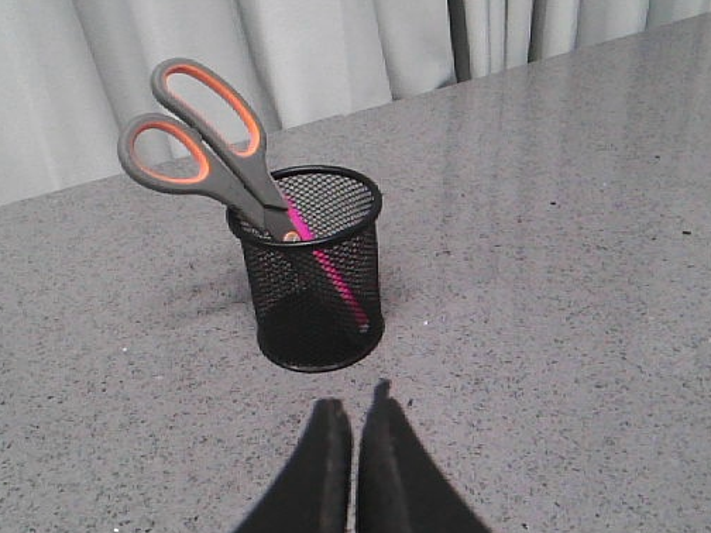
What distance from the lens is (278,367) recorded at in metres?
0.42

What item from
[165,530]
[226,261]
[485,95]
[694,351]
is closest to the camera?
[165,530]

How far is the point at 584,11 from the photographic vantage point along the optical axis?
849 millimetres

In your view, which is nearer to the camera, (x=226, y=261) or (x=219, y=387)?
(x=219, y=387)

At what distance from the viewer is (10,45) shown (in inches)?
21.54

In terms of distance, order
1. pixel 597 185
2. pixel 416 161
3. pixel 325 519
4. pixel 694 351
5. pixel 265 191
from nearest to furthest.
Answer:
pixel 325 519, pixel 265 191, pixel 694 351, pixel 597 185, pixel 416 161

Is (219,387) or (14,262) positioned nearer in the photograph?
(219,387)

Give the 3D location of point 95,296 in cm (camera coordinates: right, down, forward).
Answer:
(-18.6, 2.2, 50.0)

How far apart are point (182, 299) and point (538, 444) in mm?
259

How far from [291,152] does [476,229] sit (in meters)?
0.22

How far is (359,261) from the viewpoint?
38.8cm

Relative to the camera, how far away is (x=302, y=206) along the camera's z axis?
1.387 feet

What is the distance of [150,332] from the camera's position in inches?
18.21

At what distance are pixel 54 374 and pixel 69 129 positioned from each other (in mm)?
257

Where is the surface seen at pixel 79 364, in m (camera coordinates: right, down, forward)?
(-0.174, 0.062, 0.442)

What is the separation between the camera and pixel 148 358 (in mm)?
441

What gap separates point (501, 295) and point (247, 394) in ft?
0.58

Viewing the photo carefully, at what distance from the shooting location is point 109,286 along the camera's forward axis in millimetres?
508

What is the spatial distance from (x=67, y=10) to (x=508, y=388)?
0.45m

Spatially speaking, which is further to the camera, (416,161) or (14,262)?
(416,161)

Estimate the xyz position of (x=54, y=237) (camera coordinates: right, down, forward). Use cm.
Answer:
(-24.5, -2.4, 56.9)

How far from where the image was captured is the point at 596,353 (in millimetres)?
413

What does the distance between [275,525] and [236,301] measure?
412 mm
